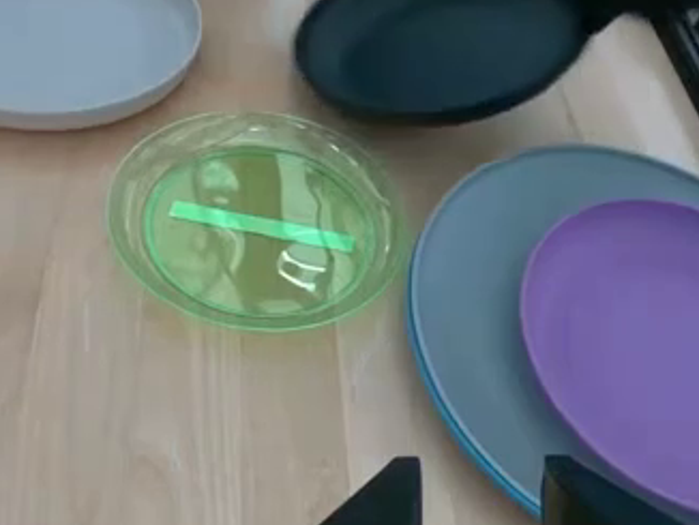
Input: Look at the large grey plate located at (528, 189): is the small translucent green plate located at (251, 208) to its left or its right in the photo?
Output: left
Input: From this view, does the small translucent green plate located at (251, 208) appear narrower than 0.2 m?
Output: yes
